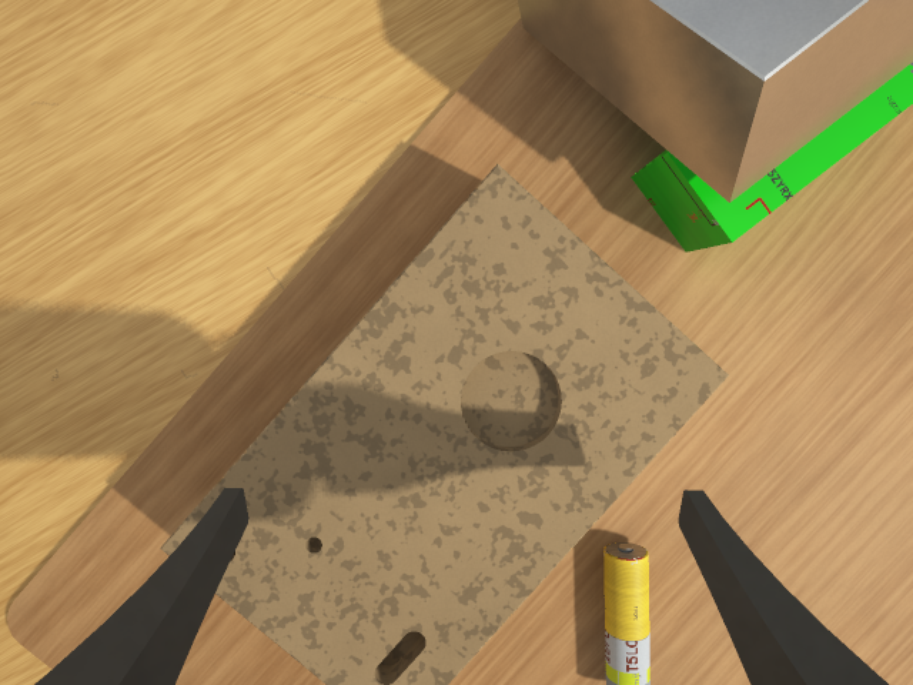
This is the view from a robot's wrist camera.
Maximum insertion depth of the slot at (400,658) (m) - 0.009 metres
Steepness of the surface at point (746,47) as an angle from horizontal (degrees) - 28 deg
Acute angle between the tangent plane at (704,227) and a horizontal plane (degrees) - 90 deg
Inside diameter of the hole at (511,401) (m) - 0.029 metres
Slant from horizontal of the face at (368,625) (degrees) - 0 deg
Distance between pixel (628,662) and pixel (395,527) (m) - 0.091 metres
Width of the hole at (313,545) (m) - 0.005 metres
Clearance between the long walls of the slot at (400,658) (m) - 0.007 metres
